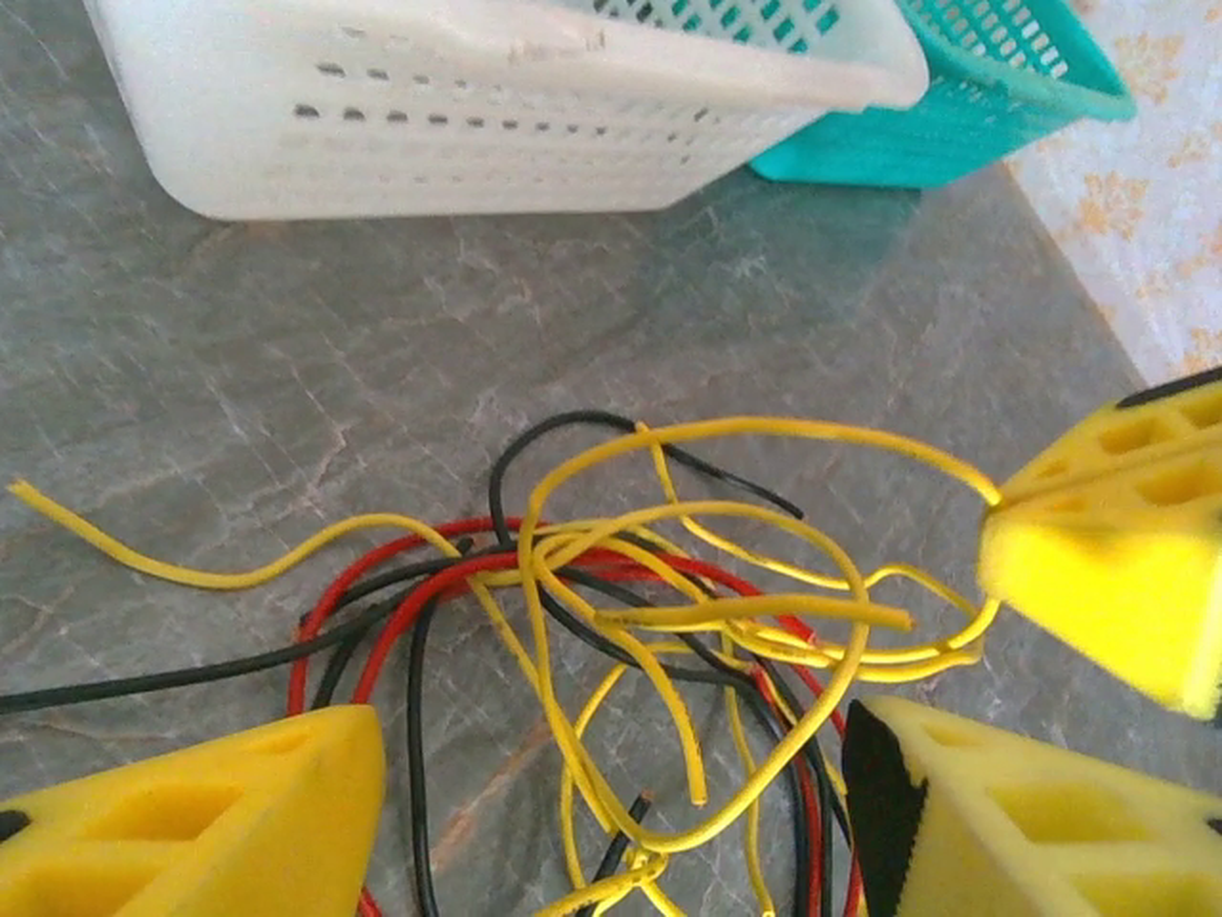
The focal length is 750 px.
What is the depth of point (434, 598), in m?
0.193
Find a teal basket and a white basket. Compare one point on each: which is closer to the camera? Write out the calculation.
Teal basket: pixel (1003, 77), depth ≈ 29.8 cm
White basket: pixel (277, 109), depth ≈ 16.3 cm
Depths: 16.3 < 29.8
Closer: white basket
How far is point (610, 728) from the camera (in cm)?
20.7
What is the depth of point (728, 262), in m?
0.332
